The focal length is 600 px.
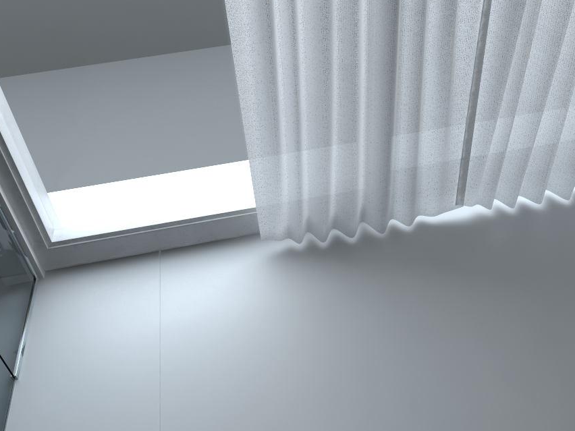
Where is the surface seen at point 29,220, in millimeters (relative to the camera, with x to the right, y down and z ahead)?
(-715, 13, 1676)

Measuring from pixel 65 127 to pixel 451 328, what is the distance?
1133mm

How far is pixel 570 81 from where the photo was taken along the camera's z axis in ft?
5.08

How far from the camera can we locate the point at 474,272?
5.56 feet

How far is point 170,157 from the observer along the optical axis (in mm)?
1677

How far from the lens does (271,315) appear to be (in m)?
1.65

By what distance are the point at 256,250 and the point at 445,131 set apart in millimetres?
660

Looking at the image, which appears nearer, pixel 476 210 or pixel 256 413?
pixel 256 413

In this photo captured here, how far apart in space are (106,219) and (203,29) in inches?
26.7

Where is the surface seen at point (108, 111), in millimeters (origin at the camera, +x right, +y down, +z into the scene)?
(-467, -271, 1543)

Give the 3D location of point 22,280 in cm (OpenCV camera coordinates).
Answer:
(-73, 18, 169)

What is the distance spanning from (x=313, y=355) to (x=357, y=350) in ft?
0.37

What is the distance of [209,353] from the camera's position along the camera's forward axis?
1.58 m

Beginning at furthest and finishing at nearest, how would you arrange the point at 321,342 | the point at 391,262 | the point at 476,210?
1. the point at 476,210
2. the point at 391,262
3. the point at 321,342

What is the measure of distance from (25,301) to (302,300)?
0.76 meters

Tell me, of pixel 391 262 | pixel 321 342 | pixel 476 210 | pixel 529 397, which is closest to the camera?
pixel 529 397

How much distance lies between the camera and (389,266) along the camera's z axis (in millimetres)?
1733

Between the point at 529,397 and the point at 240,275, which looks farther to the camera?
the point at 240,275

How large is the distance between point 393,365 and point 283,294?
36 centimetres

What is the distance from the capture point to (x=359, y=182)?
1701 mm

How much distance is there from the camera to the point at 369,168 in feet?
5.55

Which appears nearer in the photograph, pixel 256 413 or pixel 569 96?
pixel 256 413

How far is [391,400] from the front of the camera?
1.44 meters
